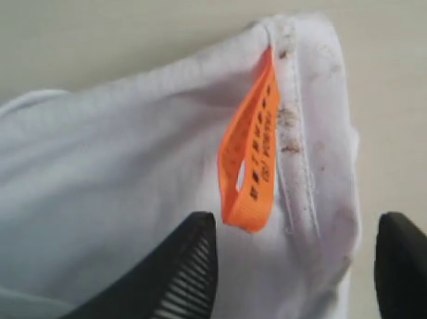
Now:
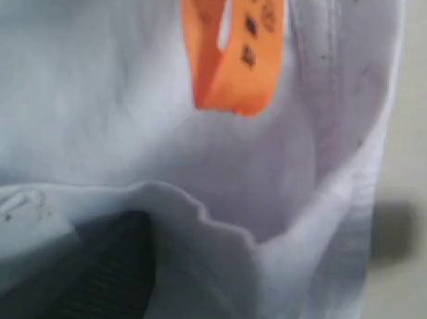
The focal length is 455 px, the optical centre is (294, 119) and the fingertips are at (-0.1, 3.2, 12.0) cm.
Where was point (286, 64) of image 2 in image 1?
[278, 216]
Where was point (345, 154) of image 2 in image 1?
[331, 274]
